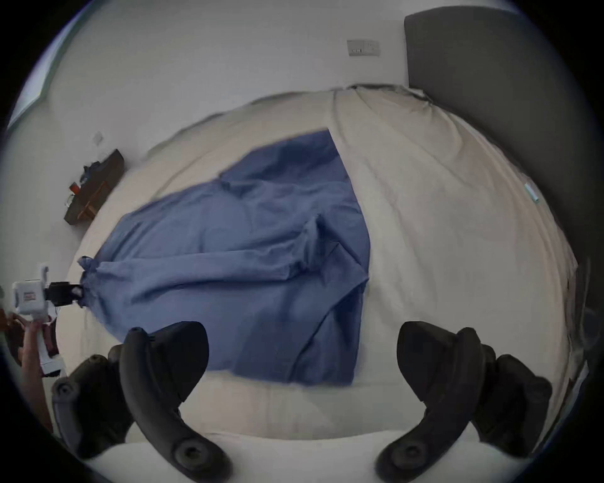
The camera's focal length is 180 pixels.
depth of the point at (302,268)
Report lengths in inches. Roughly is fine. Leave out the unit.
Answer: 7
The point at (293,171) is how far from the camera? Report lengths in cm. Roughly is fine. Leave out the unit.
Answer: 26
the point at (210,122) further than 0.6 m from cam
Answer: yes
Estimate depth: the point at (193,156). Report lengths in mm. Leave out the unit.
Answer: 453
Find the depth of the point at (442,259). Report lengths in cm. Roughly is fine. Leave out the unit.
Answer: 15
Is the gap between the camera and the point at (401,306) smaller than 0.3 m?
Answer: yes
